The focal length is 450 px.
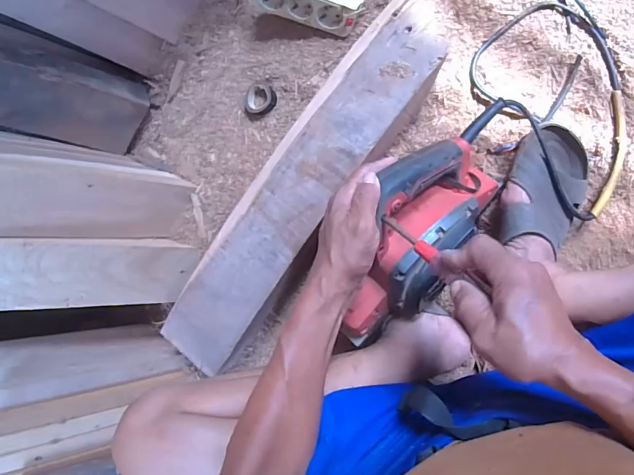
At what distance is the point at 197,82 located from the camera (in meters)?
0.698

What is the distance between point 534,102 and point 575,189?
0.130 m

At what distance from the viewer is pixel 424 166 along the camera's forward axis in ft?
1.474

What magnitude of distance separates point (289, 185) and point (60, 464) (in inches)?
20.47

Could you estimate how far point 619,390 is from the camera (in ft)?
0.855

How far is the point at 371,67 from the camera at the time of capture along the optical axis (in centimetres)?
51.5

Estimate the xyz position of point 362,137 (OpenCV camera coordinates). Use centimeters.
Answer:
(5.2, -11.8, 52.5)

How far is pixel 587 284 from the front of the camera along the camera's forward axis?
1.417 ft

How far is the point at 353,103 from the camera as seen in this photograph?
52.5 cm

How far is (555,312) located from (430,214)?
21.3 cm

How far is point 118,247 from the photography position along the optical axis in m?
0.586

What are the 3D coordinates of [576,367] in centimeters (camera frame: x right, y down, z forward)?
(18.7, 9.4, 27.9)

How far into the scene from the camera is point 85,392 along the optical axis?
55.8 centimetres

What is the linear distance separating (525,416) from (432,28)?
0.443 m

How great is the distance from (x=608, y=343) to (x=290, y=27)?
589 millimetres

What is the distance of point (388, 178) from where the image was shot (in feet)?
1.443

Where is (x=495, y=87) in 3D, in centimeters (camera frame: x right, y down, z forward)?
(23.3, -20.8, 55.1)

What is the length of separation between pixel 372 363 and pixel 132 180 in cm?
39.9
